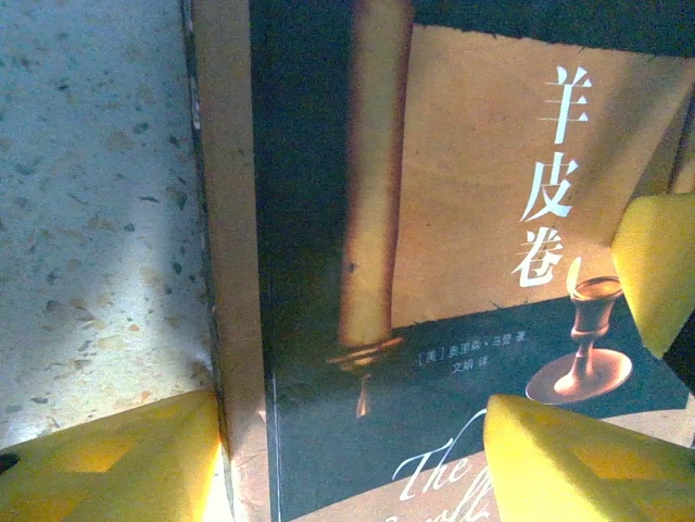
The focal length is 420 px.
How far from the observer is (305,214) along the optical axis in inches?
2.97

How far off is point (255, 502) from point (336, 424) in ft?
0.084

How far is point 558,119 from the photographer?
0.290 feet

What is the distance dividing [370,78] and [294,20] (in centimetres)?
1.5

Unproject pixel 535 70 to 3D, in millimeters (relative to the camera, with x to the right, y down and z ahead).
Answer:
(37, -37, 82)

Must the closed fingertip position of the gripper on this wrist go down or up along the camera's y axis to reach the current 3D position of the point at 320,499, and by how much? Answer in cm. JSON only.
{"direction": "down", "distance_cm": 2.4}

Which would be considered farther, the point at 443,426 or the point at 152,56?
the point at 443,426

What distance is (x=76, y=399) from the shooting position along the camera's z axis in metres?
0.082

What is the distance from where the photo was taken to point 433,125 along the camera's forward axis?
7.9 centimetres

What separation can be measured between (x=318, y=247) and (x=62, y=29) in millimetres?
52

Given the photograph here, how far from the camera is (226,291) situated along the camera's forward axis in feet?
0.247

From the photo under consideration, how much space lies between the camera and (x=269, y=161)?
71 mm

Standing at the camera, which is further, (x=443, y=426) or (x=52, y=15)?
(x=443, y=426)

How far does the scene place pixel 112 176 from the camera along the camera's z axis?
73 millimetres

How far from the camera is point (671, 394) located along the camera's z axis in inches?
5.48

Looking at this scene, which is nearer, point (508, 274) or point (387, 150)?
point (387, 150)

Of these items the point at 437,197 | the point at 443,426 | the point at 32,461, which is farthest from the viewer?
the point at 443,426

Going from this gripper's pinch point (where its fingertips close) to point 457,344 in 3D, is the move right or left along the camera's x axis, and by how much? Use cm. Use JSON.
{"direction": "right", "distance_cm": 2.4}

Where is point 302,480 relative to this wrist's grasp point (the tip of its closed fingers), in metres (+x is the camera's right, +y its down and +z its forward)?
(-0.012, 0.016, 0.004)

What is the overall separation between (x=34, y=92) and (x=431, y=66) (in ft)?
0.213

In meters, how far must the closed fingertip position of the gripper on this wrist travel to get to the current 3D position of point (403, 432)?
0.017

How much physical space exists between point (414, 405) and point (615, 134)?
0.078m

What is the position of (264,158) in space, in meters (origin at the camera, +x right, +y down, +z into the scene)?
(-0.014, -0.017, 0.070)

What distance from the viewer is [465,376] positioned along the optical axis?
103 millimetres

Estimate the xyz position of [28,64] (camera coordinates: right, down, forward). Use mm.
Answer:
(-48, -30, 64)

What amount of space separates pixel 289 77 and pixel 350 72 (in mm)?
10

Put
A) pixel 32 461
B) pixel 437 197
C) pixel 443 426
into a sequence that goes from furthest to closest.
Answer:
pixel 443 426, pixel 437 197, pixel 32 461
